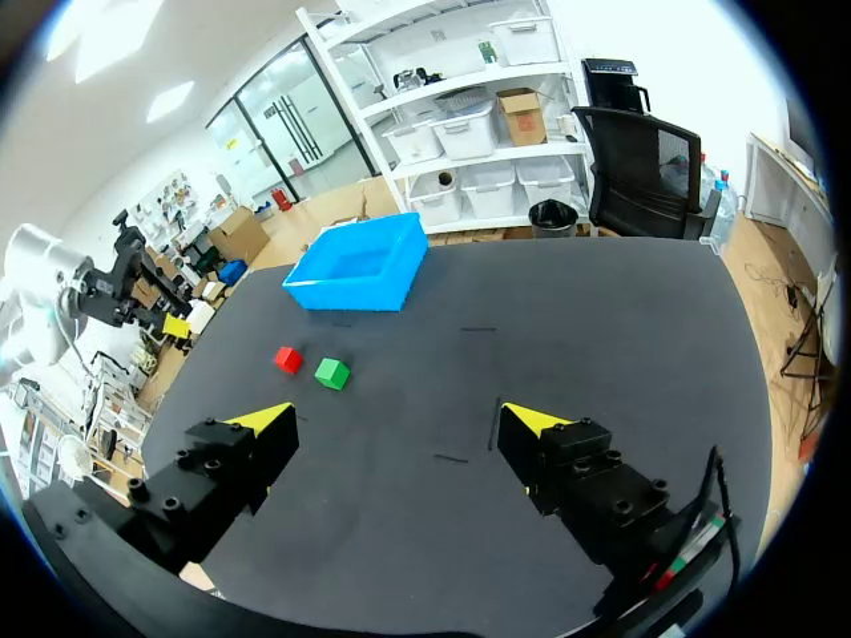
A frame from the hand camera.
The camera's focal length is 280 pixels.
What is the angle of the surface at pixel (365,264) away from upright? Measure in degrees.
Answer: 87
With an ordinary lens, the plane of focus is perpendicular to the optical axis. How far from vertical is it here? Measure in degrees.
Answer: 45
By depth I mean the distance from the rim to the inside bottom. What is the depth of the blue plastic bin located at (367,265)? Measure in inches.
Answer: 2.8
